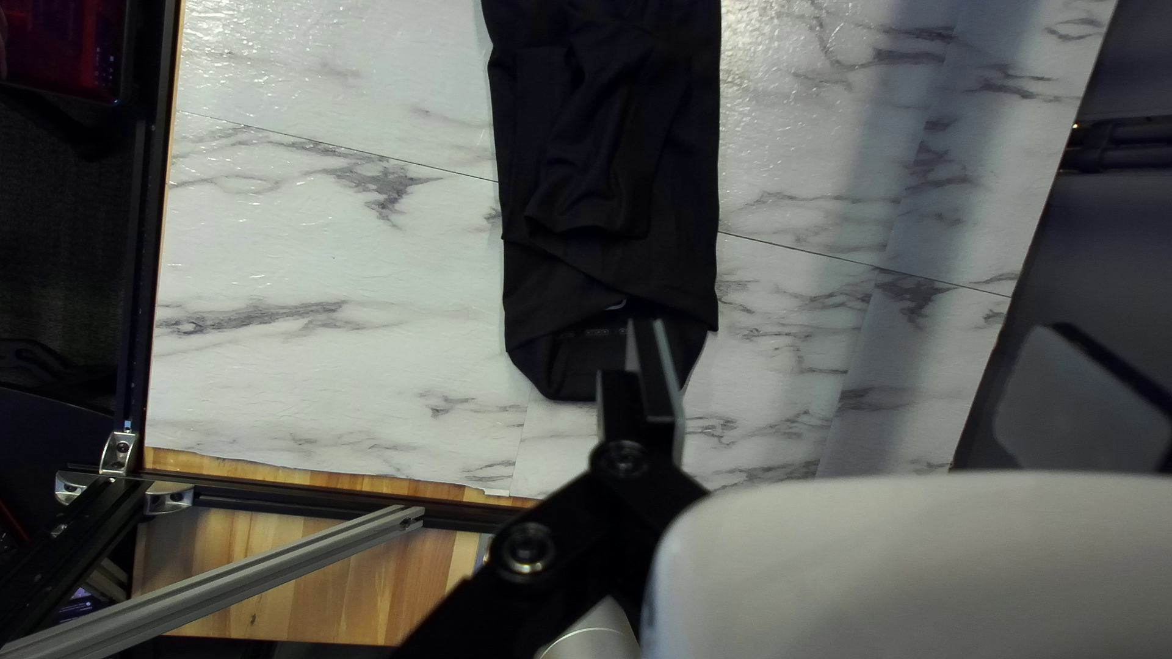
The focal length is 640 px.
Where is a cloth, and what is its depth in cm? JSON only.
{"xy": [604, 64], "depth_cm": 47.9}
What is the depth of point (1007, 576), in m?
0.067
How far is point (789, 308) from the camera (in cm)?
60.6
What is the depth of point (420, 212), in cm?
52.4
